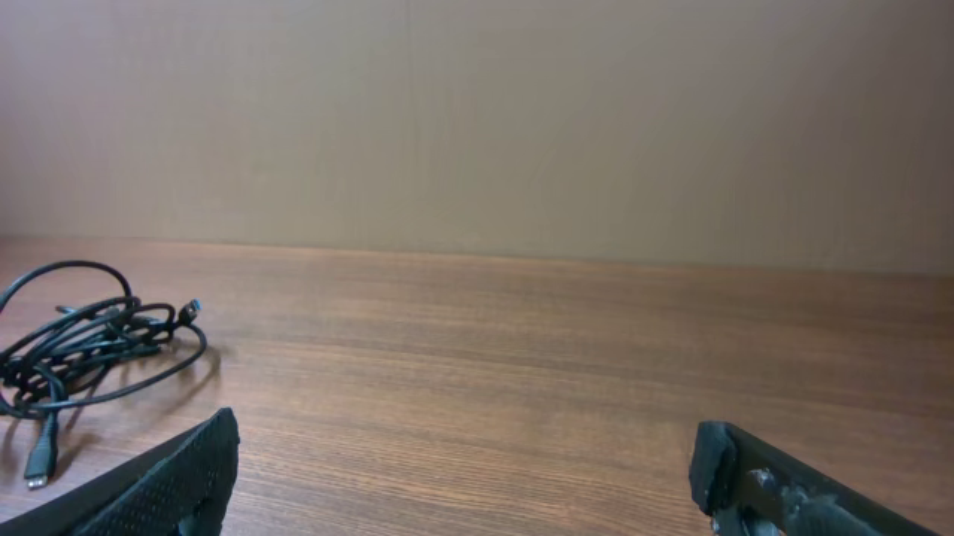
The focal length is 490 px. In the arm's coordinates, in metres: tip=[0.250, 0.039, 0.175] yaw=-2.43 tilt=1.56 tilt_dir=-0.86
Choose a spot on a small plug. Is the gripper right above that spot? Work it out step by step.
Small plug: at (40, 462)
Going straight down, the gripper lands: below the image
Error right in the image ~ -0.303 m
Error up in the image ~ 0.168 m
Image right, in the arm's axes = (cos(yaw), sin(yaw)) = (cos(-2.43), sin(-2.43)) = (-0.757, -0.653)
Image up, in the arm's axes = (-sin(yaw), cos(yaw)) = (0.653, -0.757)
Move = error right * image right + error up * image up = -0.303 * (-0.757, -0.653) + 0.168 * (0.653, -0.757) = (0.339, 0.071) m
Goal = tip + move = (0.250, 0.039) + (0.339, 0.071) = (0.589, 0.110) m
Length of the move = sqrt(0.339**2 + 0.071**2) = 0.346 m
Lined up (within 0.02 m)? 0.346 >= 0.02, so no
